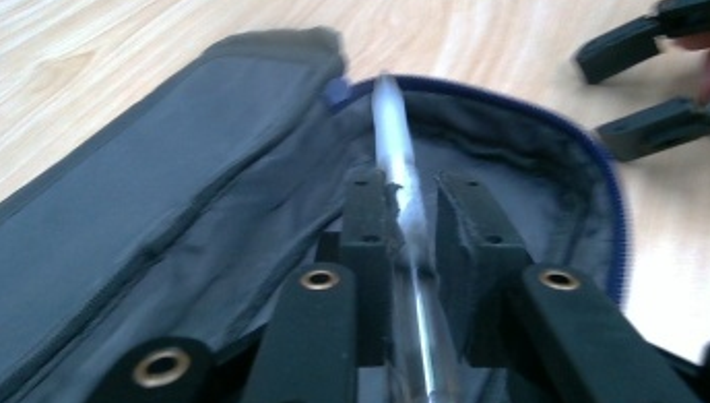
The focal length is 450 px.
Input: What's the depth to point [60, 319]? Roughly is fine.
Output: The camera is separated from point [60, 319] by 13 centimetres.
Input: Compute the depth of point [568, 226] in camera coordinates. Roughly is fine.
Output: By my estimate, point [568, 226] is 16 centimetres from the camera.
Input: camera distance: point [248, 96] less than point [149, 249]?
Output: No
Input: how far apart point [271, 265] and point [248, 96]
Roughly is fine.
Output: The Euclidean distance from point [271, 265] to point [248, 96] measures 7 centimetres.
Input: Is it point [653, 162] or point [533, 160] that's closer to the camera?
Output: Of point [653, 162] and point [533, 160], the one in front from the camera's view is point [533, 160].
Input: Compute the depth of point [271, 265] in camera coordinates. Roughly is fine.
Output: Point [271, 265] has a depth from the camera of 17 centimetres.
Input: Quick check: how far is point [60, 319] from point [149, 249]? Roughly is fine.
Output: The straight-line distance between point [60, 319] and point [149, 249] is 3 centimetres.
